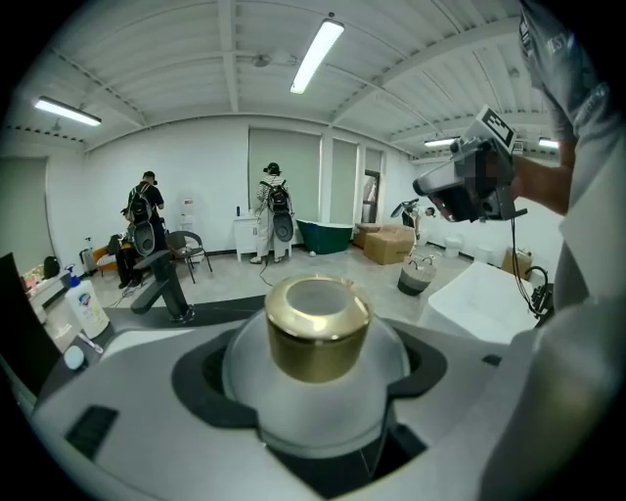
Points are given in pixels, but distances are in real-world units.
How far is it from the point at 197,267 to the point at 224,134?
2408 mm

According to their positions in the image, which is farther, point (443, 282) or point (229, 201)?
point (229, 201)

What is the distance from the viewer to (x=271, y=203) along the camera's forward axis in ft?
6.606

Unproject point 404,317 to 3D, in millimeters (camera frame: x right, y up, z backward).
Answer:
(915, -690, -1279)

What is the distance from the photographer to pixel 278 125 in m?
2.314

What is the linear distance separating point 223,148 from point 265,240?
1.894 metres

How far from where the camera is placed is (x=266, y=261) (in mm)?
2389

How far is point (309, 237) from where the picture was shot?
2673mm

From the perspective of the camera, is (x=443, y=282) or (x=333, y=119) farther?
(x=333, y=119)

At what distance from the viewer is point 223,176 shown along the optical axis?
2260 mm

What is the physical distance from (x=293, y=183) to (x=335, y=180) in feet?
3.229

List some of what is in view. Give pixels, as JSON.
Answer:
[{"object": "gold cap", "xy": [318, 328]}, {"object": "round frosted bottle", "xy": [318, 382]}, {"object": "black faucet", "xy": [166, 289]}, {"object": "white pump bottle", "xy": [88, 305]}]

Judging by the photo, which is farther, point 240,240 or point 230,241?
point 230,241

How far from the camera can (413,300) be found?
150.3cm

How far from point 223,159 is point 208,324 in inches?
116.00

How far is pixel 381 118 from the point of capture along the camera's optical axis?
2240 millimetres

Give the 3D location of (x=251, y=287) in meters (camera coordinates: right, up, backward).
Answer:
(-0.765, -0.464, -1.702)

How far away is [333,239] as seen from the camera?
2.787 m
